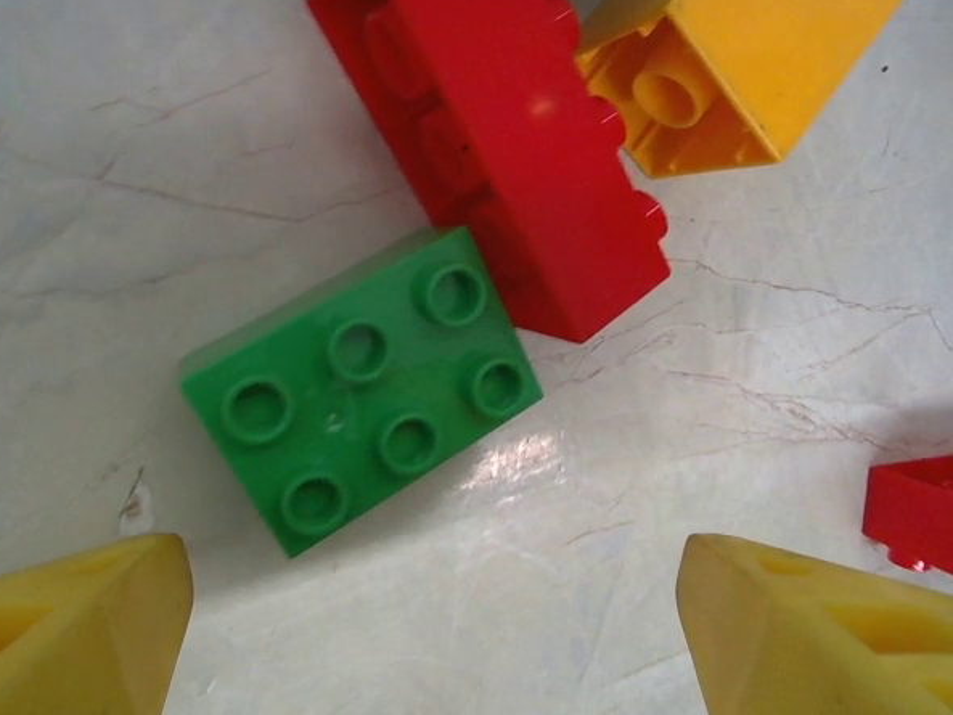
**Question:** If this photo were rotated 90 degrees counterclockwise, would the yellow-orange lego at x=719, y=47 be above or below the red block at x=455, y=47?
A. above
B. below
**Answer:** A.

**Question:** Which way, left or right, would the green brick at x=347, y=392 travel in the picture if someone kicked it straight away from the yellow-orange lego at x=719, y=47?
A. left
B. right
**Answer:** A.

